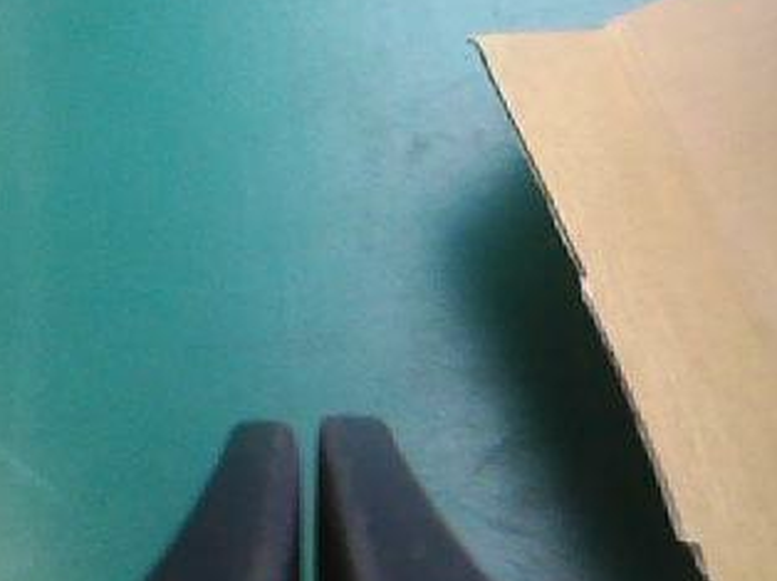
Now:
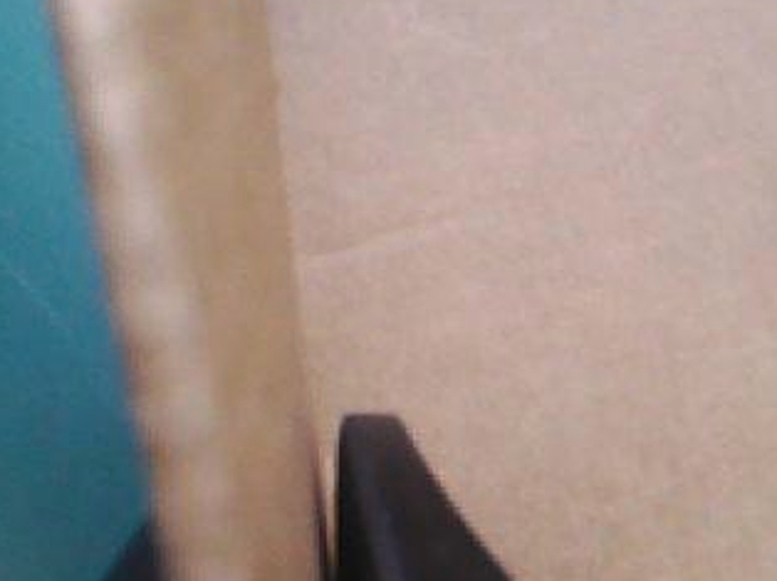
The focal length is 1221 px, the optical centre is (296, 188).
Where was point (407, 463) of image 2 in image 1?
on the gripper
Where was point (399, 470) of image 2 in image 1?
on the gripper
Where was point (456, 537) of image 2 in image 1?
on the gripper
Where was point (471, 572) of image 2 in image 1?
on the gripper
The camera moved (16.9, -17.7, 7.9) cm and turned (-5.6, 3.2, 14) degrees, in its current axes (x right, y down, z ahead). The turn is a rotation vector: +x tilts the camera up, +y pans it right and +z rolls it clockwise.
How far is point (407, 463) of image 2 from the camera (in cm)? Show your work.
Match in image 1: it moves with the camera, so can't triangulate
Estimated depth ≈ 10.5 cm
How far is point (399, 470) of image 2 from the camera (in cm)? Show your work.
Match in image 1: it moves with the camera, so can't triangulate
Estimated depth ≈ 10.3 cm
